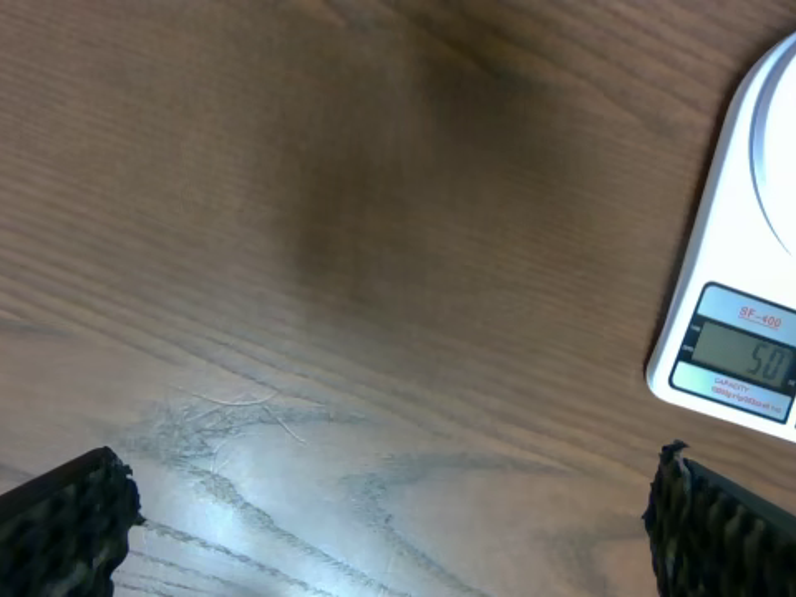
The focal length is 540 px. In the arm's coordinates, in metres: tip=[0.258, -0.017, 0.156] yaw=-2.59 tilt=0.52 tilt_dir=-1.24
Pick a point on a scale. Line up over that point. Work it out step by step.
Scale: at (790, 232)
Spot straight below the gripper: (350, 385)
Gap right in the image ~ 0.207 m
Gap up in the image ~ 0.076 m
Image right, in the arm's axes = (cos(yaw), sin(yaw)) = (cos(-2.59), sin(-2.59)) = (-0.852, -0.524)
Image up, in the arm's axes = (-sin(yaw), cos(yaw)) = (0.524, -0.852)
Move = gap right * image right + gap up * image up = 0.207 * (-0.852, -0.524) + 0.076 * (0.524, -0.852) = (-0.137, -0.173) m
Goal = tip + move = (0.258, -0.017) + (-0.137, -0.173) = (0.121, -0.190) m
Distance to move = sqrt((-0.137)**2 + (-0.173)**2) = 0.221 m
Lined up before moving (within 0.02 m)? 0.221 >= 0.02, so no
